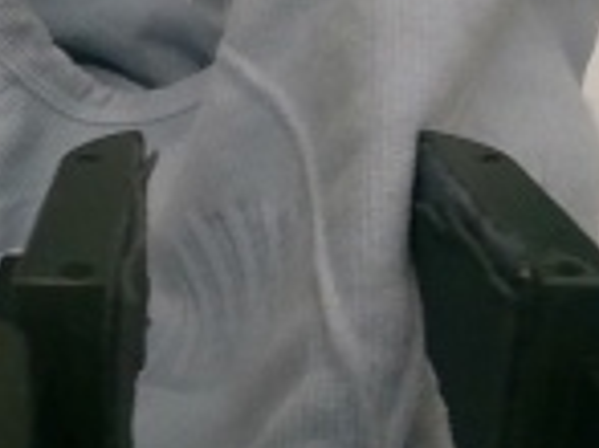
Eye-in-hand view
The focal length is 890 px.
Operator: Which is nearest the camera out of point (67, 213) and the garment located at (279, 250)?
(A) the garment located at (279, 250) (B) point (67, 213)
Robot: (B)
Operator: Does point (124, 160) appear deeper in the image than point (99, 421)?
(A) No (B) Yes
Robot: (B)
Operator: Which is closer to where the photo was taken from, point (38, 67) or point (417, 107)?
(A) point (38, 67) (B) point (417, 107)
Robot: (B)
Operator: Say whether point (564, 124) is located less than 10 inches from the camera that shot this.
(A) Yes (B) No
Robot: (A)
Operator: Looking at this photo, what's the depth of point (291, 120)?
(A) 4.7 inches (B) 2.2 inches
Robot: (A)
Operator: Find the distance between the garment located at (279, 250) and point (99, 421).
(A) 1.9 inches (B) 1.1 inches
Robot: (A)
